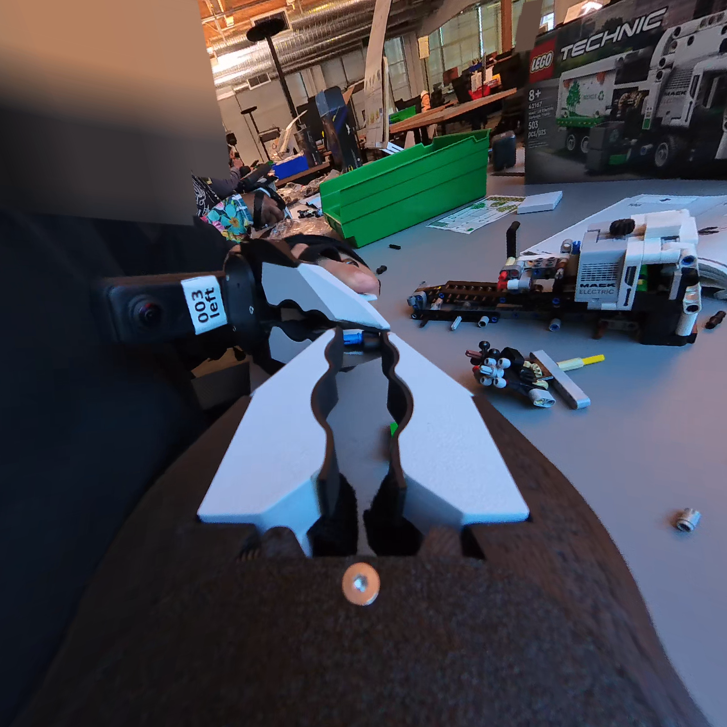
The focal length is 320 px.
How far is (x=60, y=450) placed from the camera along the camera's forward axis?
0.201 metres

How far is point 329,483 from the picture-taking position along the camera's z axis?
0.243ft

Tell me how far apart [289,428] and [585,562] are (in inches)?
2.68

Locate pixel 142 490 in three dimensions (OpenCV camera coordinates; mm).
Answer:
(-171, 99, 246)

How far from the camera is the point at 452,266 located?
404 millimetres

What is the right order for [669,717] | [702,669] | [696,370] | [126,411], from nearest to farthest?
[669,717]
[702,669]
[696,370]
[126,411]

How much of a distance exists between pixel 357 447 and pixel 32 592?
19.4cm

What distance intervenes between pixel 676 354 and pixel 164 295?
1.090ft

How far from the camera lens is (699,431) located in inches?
6.30

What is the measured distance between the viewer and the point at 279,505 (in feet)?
0.213

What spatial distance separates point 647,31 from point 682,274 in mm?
406

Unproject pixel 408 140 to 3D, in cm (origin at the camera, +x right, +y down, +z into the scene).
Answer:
(59.2, -292.7, 415.5)

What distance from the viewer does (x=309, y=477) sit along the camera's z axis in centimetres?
7.0

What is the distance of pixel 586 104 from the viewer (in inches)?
17.32

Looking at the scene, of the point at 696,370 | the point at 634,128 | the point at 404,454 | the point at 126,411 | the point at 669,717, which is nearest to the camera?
the point at 669,717

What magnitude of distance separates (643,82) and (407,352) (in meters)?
0.539

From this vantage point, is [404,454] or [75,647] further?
[404,454]

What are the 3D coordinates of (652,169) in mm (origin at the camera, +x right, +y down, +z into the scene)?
(382, -257, 414)

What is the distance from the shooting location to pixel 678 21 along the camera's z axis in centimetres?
33.8

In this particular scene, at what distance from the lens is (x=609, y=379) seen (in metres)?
0.201

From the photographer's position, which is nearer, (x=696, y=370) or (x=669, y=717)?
(x=669, y=717)

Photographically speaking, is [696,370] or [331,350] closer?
[331,350]

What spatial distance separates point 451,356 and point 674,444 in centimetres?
14.4
